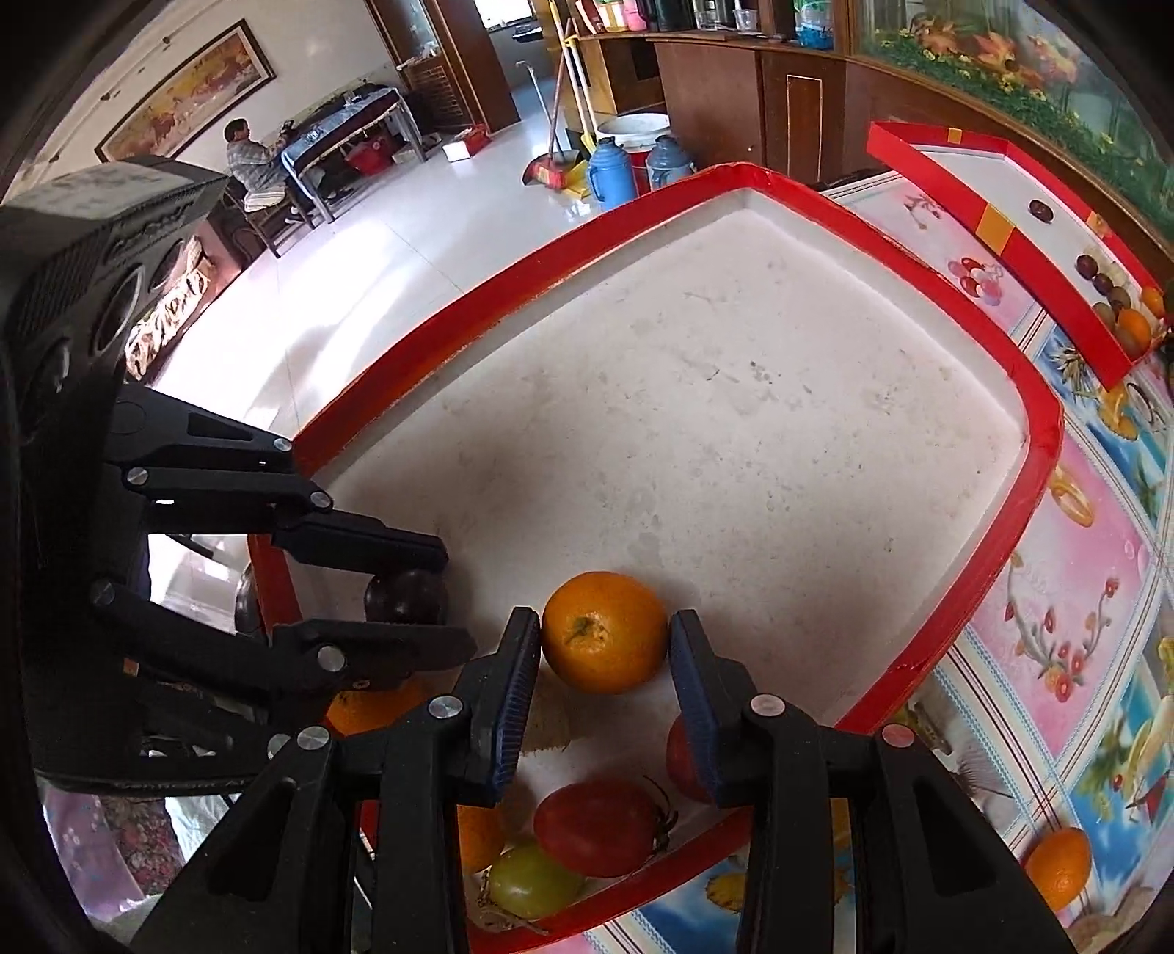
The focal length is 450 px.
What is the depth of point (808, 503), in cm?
14.1
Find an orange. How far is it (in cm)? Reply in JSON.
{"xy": [605, 627], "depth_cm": 10.7}
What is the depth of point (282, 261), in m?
2.288
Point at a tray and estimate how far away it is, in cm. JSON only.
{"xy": [841, 494], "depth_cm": 14.0}
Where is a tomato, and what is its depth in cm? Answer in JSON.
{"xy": [601, 829], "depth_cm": 9.5}
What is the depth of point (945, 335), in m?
0.148
